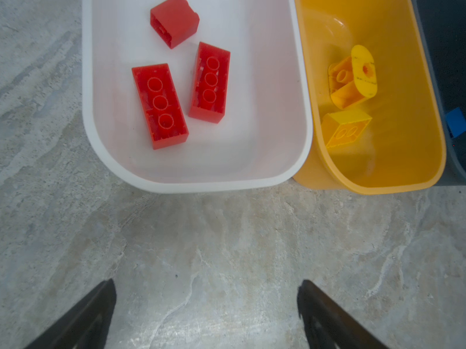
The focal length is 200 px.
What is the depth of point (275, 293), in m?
0.20
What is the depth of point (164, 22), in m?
0.19
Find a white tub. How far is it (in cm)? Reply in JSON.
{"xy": [250, 151], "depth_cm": 20.7}
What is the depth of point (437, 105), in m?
0.21
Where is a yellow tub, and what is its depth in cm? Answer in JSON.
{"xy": [394, 160], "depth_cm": 23.4}
